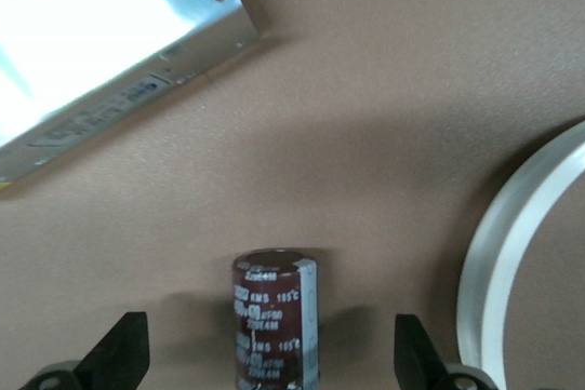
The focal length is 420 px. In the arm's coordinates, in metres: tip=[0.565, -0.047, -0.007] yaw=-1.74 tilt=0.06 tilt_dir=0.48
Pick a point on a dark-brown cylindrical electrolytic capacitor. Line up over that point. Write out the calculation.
Dark-brown cylindrical electrolytic capacitor: at (274, 324)
Going straight down, the gripper lands at: (271, 336)
Error right in the image ≈ 0.004 m
Error up in the image ≈ 0.016 m
Image right, in the arm's axes = (cos(yaw), sin(yaw)) = (cos(-1.74), sin(-1.74)) = (-0.168, -0.986)
Image up, in the arm's axes = (-sin(yaw), cos(yaw)) = (0.986, -0.168)
Move = error right · image right + error up · image up = 0.004 · (-0.168, -0.986) + 0.016 · (0.986, -0.168) = (0.015, -0.007) m
Target = tip + move = (0.565, -0.047) + (0.015, -0.007) = (0.580, -0.054) m
Length of the move = √(0.015² + (-0.007)²) = 0.017 m
Already lined up (within 0.02 m)? 0.017 < 0.02, so yes
